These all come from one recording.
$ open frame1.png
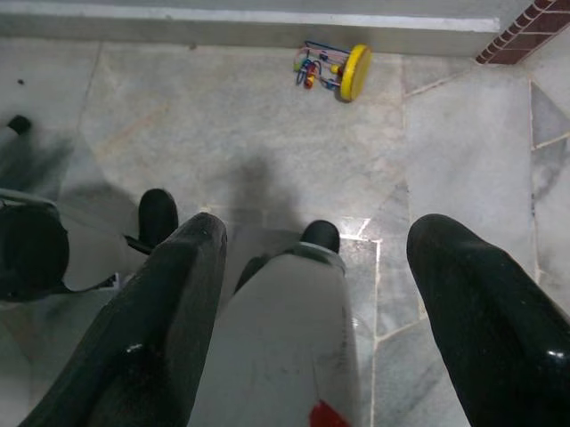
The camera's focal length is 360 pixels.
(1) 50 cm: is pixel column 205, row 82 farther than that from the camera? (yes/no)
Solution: Yes.
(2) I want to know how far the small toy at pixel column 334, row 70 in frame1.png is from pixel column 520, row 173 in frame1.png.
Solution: 37.0 cm.
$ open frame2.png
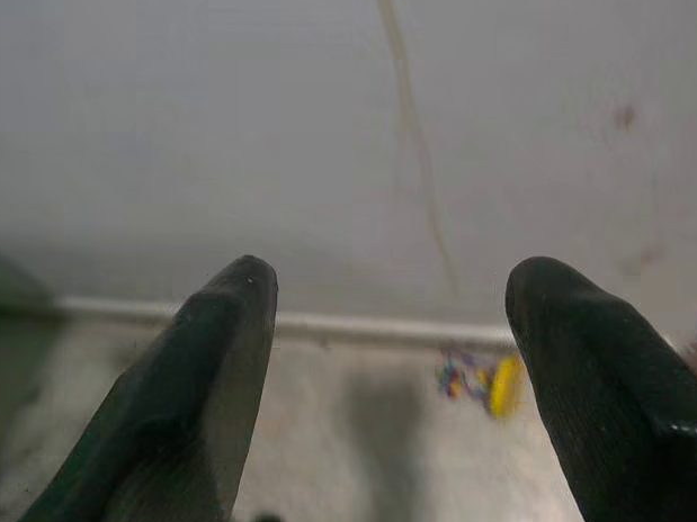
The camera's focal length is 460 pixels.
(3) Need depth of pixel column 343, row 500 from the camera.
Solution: 68.9 cm.
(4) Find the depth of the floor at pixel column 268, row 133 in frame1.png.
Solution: 65.8 cm.
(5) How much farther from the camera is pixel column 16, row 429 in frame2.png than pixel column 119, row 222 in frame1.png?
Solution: 22.8 cm.
